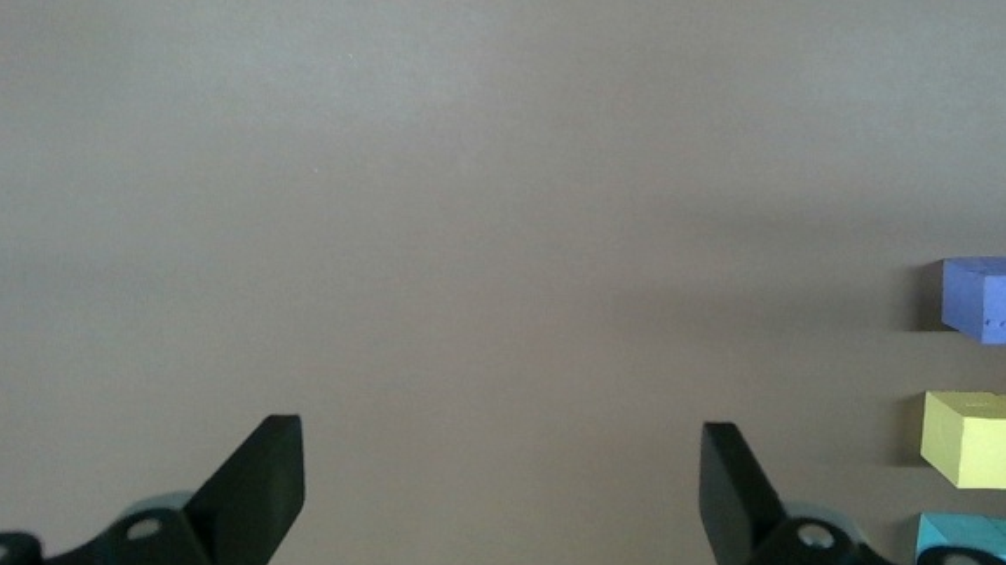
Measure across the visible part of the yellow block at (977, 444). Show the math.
Physical size: about 8.2 cm
Edges: (975, 488), (980, 394)
Apparent size = sqrt((980 - 975)^2 + (488 - 394)^2) = 94 px
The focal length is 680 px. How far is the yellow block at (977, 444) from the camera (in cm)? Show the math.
Depth = focal length * physical size / apparent size = 680 * 8.2 / 94 = 59.3 cm
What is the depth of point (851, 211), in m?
0.60
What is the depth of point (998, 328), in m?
0.55
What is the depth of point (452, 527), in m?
0.65
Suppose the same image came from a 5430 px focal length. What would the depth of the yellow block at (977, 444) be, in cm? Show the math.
Depth = focal length * physical size / apparent size = 5430 * 8.2 / 94 = 473.7 cm
